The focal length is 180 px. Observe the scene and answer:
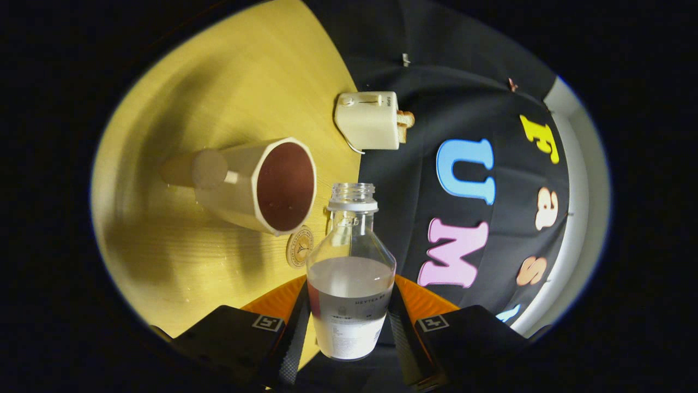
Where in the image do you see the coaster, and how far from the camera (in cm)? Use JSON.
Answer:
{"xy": [299, 246], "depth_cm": 28.7}

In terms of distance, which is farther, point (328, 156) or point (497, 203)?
point (497, 203)

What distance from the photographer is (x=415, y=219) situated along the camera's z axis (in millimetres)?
720

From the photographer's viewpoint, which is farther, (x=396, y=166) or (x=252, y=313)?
(x=396, y=166)

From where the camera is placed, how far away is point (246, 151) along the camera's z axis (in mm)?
95

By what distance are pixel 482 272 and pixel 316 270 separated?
34.74 inches

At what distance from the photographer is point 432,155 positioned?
0.723 metres

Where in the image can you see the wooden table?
(180, 262)

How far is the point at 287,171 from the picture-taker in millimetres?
145

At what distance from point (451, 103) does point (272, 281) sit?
1.101 metres

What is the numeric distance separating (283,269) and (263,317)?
20.5cm

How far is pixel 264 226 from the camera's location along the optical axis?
95 mm

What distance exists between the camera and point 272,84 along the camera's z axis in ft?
0.625

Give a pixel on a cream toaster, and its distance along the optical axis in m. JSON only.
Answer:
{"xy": [371, 120], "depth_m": 0.385}

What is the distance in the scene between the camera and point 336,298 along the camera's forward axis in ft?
0.298

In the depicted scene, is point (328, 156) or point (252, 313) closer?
point (252, 313)

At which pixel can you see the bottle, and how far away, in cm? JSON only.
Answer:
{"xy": [350, 273], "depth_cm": 9.4}

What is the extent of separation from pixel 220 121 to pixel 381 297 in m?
0.229

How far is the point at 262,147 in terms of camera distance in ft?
0.309

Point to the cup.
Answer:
(262, 183)

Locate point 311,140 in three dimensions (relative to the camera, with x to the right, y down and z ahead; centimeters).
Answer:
(-8.4, -14.5, 32.8)

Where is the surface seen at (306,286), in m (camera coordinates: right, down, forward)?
(-0.034, 0.069, 0.114)
